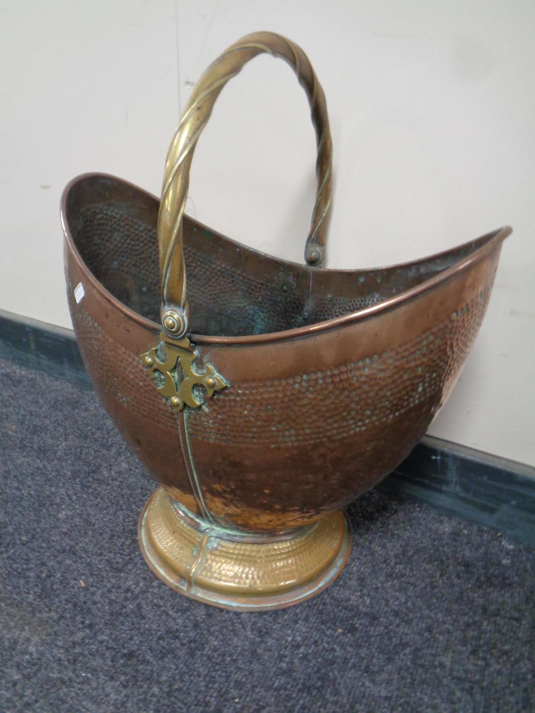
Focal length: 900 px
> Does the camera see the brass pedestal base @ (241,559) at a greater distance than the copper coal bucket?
yep
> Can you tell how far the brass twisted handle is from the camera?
The brass twisted handle sits about 691 mm away.
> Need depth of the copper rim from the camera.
714 mm or so.
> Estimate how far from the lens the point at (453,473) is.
Roughly 1017 mm.
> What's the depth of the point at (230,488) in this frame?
That's 805 mm.
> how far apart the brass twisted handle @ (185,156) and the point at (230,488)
I'd say 298 mm.
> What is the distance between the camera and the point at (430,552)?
Somewhere near 971 mm.
